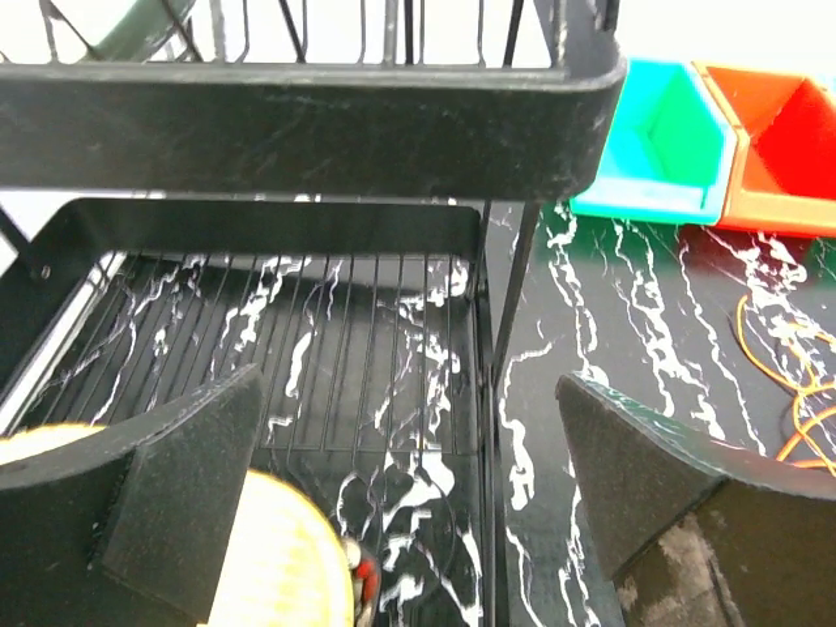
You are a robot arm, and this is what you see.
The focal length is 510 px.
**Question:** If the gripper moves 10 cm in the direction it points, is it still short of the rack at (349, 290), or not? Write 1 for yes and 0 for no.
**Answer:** 1

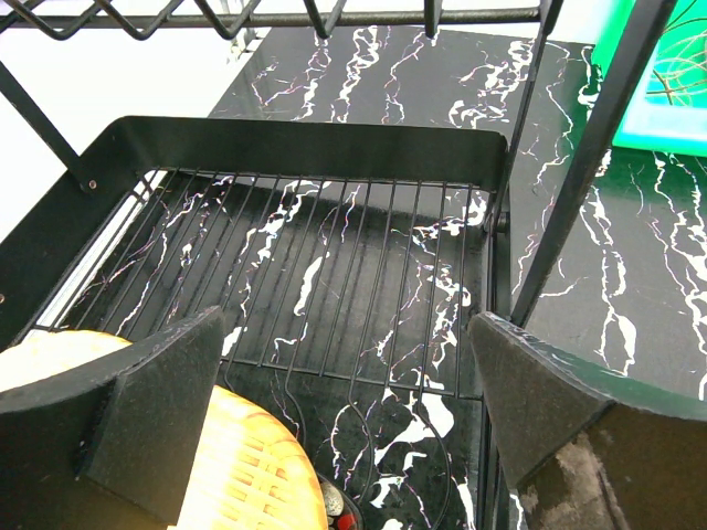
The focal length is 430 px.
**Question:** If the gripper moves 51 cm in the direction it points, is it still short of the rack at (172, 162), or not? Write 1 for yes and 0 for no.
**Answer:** 0

